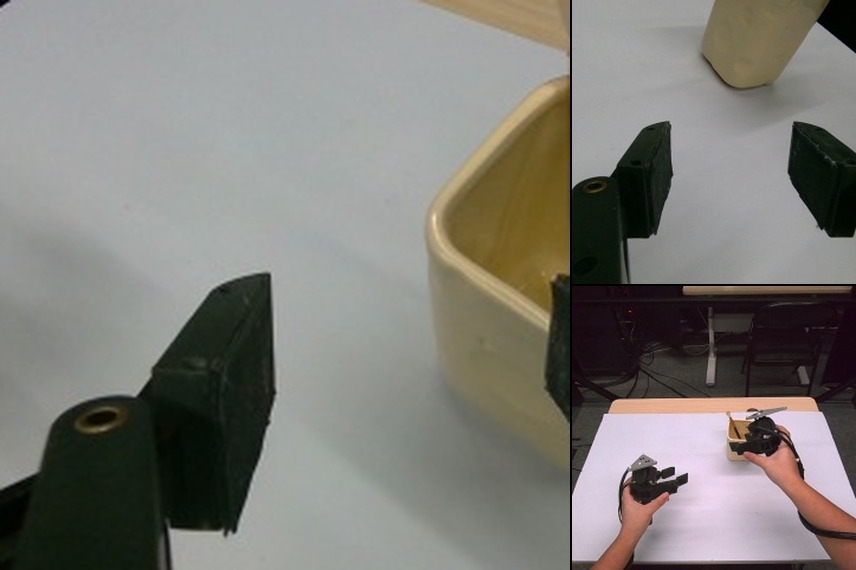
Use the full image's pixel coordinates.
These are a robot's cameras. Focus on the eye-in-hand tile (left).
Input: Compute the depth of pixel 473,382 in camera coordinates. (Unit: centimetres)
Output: approx. 19.2cm
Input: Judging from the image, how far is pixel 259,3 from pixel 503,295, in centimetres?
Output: approx. 35.2cm
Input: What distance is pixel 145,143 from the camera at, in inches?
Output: approx. 14.2in
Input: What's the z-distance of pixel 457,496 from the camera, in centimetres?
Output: approx. 20.9cm
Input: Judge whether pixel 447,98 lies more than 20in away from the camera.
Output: nope
